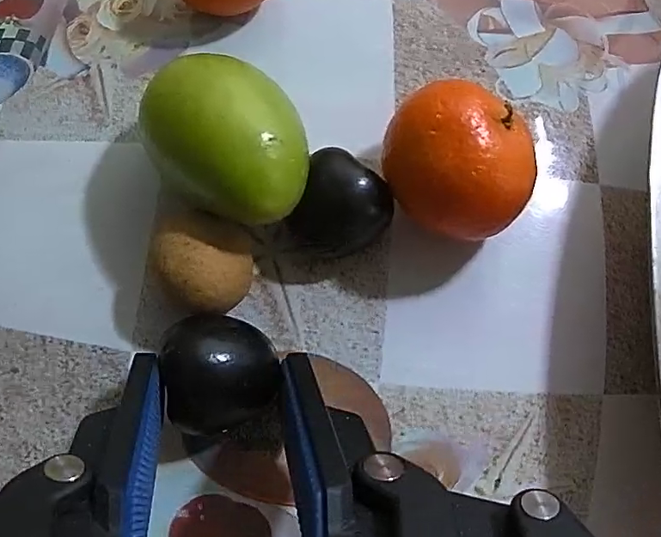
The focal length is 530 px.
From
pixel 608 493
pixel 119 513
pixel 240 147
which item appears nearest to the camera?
pixel 119 513

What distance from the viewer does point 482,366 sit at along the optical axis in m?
0.136

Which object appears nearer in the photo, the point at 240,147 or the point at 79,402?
the point at 240,147

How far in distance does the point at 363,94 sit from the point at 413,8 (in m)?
0.039

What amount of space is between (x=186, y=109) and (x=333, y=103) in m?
0.055

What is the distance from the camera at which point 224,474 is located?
0.127 meters

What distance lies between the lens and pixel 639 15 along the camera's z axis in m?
0.163

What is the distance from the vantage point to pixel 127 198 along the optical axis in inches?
5.68

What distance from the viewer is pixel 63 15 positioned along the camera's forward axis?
0.160 meters

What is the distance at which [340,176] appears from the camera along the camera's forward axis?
4.97 inches

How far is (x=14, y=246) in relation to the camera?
0.140 m

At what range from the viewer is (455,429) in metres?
0.132

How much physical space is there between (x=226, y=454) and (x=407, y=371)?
5.1 cm

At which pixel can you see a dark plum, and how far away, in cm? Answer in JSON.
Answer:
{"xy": [218, 385], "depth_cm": 11.2}

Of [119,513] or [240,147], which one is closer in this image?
[119,513]

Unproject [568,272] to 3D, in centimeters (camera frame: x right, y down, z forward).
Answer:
(7.0, 0.2, 14.2)

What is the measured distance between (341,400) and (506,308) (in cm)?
5.1

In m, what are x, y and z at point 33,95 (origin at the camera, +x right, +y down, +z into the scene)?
(-0.100, -0.059, 0.152)
